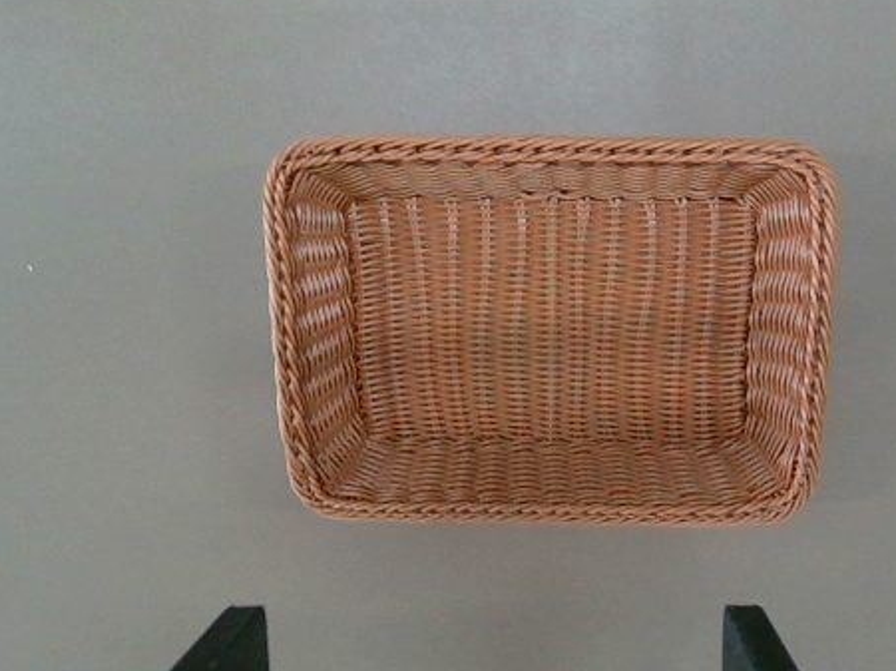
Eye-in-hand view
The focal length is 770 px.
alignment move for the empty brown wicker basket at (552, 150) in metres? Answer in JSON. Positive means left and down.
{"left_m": -0.014, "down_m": -0.142}

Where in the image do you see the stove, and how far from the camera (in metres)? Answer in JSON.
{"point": null, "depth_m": null}

